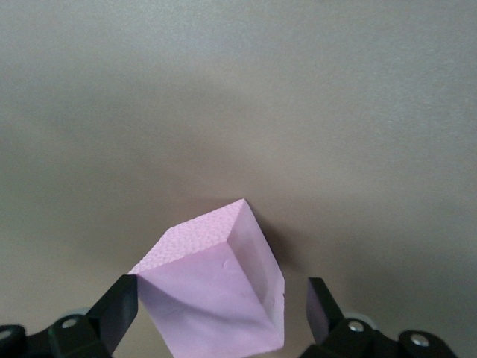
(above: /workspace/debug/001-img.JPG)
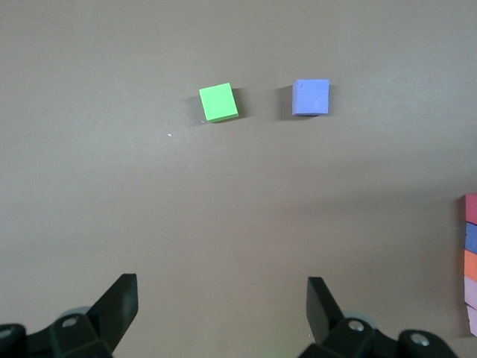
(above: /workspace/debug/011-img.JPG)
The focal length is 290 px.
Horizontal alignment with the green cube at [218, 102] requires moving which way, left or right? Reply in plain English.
Left, I think.
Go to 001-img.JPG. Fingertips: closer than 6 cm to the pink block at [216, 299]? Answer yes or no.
Yes
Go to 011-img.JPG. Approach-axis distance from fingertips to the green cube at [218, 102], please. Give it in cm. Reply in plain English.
39.7 cm from the fingertips.
